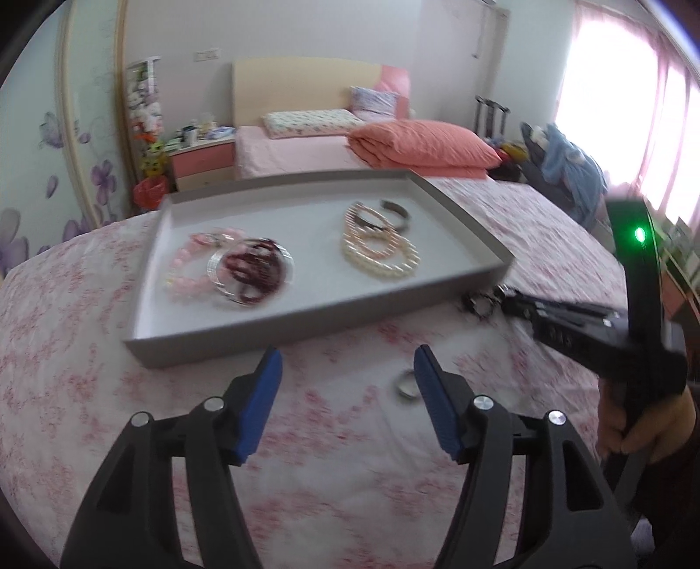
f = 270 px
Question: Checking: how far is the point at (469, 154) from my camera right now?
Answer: 44.6 inches

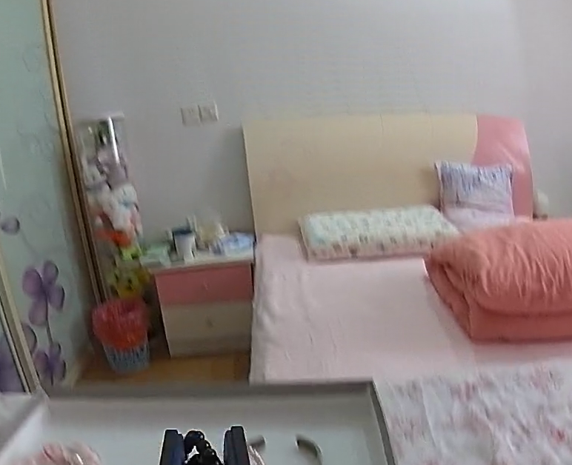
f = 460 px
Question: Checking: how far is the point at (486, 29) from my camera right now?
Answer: 83.4 inches

